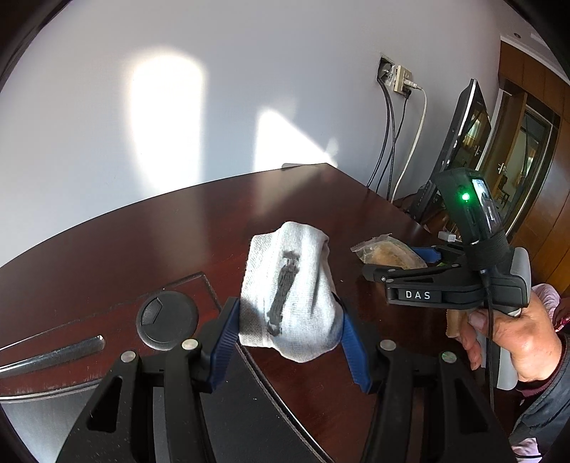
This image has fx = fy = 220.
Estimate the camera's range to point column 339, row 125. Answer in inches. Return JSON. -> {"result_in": 17.2}
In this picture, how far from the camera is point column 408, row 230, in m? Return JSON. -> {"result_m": 0.327}
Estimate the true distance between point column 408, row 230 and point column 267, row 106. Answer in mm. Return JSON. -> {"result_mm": 320}
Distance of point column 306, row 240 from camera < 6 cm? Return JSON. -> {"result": false}
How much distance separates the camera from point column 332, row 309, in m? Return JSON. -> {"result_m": 0.099}
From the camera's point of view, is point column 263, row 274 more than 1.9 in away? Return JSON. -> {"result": true}
